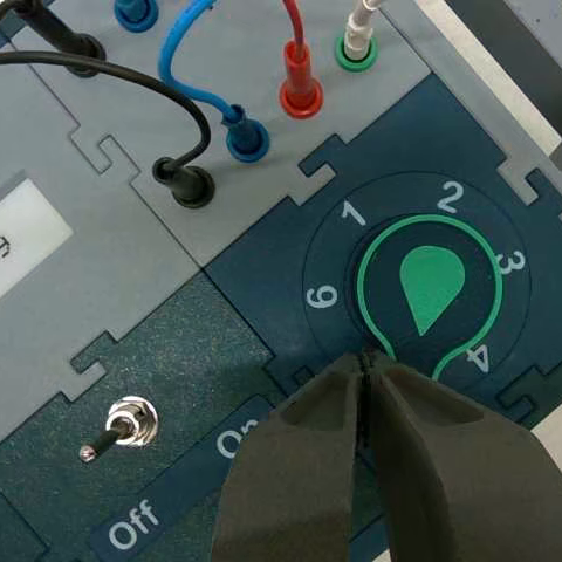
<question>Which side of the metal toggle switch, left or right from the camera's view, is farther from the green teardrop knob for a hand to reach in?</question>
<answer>left</answer>
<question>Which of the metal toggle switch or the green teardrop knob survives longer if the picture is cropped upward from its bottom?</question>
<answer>the green teardrop knob</answer>
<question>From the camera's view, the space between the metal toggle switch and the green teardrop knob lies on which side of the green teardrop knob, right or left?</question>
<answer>left</answer>
